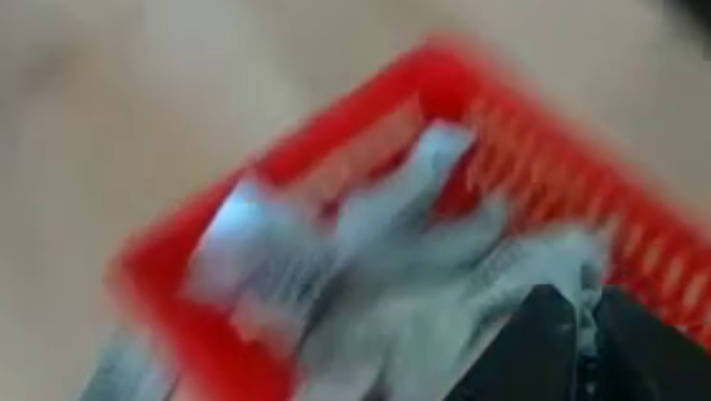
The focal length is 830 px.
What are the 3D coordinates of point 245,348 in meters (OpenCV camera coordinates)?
(-0.030, 0.042, 0.242)

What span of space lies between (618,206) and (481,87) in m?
0.054

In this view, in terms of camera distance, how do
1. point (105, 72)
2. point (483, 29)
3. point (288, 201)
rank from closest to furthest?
point (288, 201) < point (483, 29) < point (105, 72)

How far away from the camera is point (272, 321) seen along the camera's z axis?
0.767 feet

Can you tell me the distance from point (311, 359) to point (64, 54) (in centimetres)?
19.5

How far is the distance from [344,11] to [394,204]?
130mm

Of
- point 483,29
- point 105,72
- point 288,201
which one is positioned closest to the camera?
point 288,201

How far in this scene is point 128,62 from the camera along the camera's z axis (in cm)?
34.9

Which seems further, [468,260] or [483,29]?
[483,29]

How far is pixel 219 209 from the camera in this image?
0.734ft

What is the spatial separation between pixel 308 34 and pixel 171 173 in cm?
7.8

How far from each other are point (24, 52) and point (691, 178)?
10.71 inches

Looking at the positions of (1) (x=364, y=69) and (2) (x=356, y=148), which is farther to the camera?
(1) (x=364, y=69)

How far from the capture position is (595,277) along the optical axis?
0.679ft

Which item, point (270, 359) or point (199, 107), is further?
point (199, 107)

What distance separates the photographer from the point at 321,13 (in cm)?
34.3

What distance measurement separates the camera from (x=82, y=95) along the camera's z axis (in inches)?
13.52

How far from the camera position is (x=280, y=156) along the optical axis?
0.230 metres

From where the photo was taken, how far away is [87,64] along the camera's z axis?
1.158 ft

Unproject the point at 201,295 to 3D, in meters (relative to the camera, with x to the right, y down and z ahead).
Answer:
(-0.040, 0.025, 0.232)

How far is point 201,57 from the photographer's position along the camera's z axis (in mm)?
342

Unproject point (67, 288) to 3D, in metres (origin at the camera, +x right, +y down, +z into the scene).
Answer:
(-0.092, 0.028, 0.290)

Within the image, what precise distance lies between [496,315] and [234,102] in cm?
14.8
